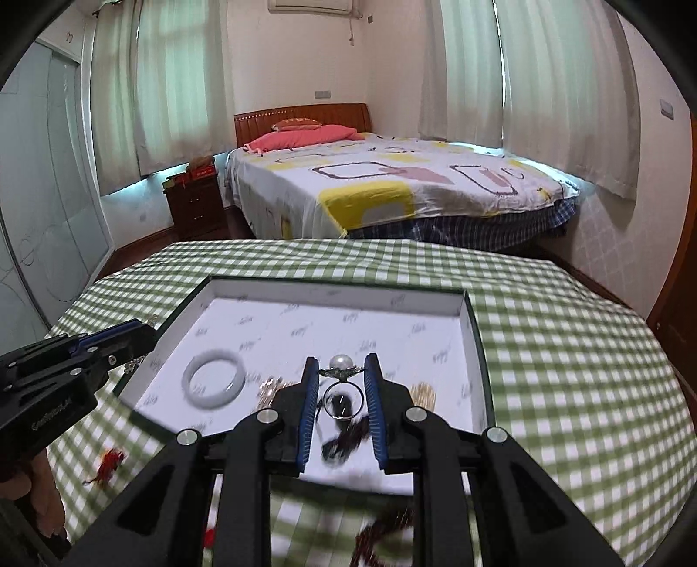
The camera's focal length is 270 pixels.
I want to know how far the shallow white-lined box seen at [340, 292] is from point [284, 453]. Answer in millimetres. Tell me briefly.
Answer:
Somewhere around 245 millimeters.
I want to know how far point [365, 441] is from point [426, 142]. Answer in millimetres. Tell me briefly.
Answer:
Somewhere around 1956 millimeters.
I want to know how far point [451, 107] is from point [336, 223]. Answer in millimetres. Tell me briefly.
Answer:
Somewhere around 1626 millimeters.
I want to know how far point [151, 111] is from point [120, 318]. Answer in millimetres. Tell me briefly.
Answer:
Somewhere around 2226 millimeters.
the shallow white-lined box seen at [340, 292] vs point [451, 107], which is further away
Tell me briefly.
Answer:
point [451, 107]
I wonder if point [120, 318] is further away from the camera than point [336, 223].
Answer:
No.
how much further is point [151, 111] than point [284, 453] from the cam
Answer in millimetres. Tell me briefly.
Answer:
Close to 1291 millimeters.
